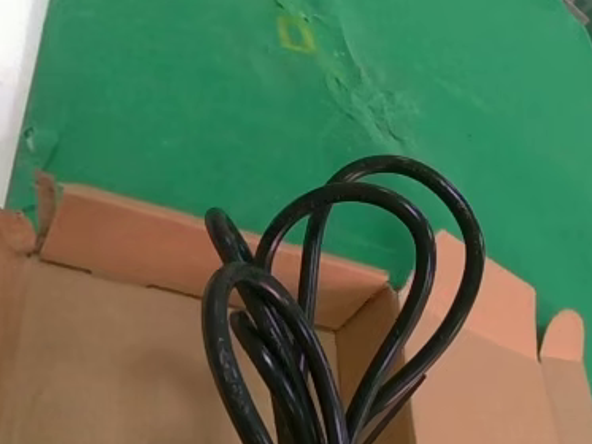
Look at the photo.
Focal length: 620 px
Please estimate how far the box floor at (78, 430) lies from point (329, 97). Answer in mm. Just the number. 301
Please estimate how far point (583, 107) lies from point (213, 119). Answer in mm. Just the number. 460
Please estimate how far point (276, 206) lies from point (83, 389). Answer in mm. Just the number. 167
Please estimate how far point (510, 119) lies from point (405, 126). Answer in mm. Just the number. 145
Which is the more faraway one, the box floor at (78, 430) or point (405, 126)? point (405, 126)
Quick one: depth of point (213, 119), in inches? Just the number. 15.8
